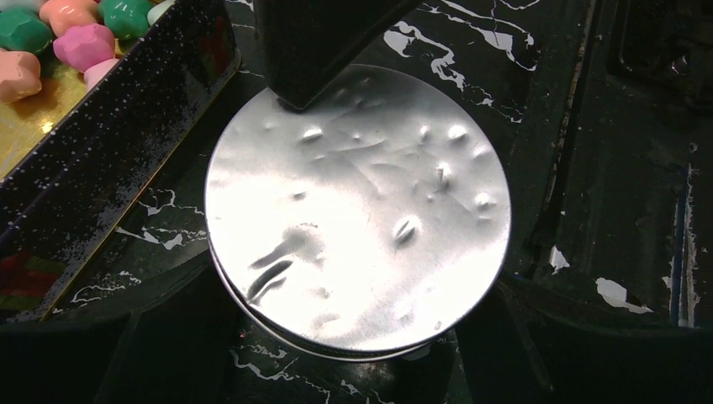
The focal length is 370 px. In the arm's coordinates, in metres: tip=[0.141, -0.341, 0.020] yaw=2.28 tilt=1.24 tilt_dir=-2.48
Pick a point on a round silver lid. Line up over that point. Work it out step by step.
Round silver lid: pixel (357, 198)
Where the gripper would land: (344, 248)
Error right in the picture ≈ -0.003 m
Error up in the picture ≈ -0.001 m
Picture right, in the arm's axes = (cos(yaw), sin(yaw)) = (cos(2.28), sin(2.28)) = (-0.651, 0.759)
Picture up, in the arm's axes = (-sin(yaw), cos(yaw)) = (-0.759, -0.651)
Move = error right · picture right + error up · picture up = -0.003 · (-0.651, 0.759) + (-0.001) · (-0.759, -0.651) = (0.003, -0.002) m
Target = tip + move = (0.141, -0.341) + (0.003, -0.002) = (0.144, -0.343) m
Length of the move = √(0.003² + (-0.002)²) = 0.004 m
Lined up before the move (within 0.02 m)? 0.004 < 0.02, so yes
